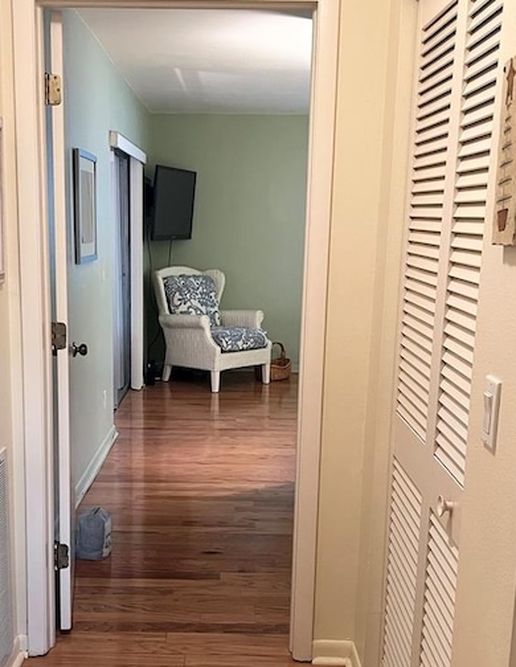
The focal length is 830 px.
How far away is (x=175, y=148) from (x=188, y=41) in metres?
3.29

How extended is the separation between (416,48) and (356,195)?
0.43m

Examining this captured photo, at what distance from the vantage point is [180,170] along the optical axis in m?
7.73

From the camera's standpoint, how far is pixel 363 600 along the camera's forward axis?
2613 millimetres

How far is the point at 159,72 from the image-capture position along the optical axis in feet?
19.2

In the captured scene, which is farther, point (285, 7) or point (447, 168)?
point (285, 7)

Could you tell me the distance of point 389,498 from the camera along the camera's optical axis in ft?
7.99

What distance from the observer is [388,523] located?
243 centimetres

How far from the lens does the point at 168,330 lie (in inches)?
289

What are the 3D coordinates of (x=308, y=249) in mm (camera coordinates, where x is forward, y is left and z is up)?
(2584, -154, 255)

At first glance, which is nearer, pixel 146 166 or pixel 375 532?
pixel 375 532

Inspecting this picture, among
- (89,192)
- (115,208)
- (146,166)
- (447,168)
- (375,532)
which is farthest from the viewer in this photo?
(146,166)

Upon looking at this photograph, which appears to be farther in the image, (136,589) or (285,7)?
(136,589)

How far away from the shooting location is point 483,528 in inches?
55.1

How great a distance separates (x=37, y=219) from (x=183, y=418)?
12.2 ft

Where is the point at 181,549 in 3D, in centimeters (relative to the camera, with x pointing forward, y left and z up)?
(363, 34, -97)

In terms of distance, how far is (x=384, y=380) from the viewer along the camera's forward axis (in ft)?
8.06

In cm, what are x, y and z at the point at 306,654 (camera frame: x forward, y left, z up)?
(270, -16, -107)

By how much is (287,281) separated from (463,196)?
254 inches

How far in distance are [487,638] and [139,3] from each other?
1.99 meters

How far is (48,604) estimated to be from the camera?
266 centimetres

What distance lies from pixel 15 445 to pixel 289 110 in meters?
5.86

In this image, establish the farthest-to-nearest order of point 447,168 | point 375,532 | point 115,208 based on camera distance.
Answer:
1. point 115,208
2. point 375,532
3. point 447,168
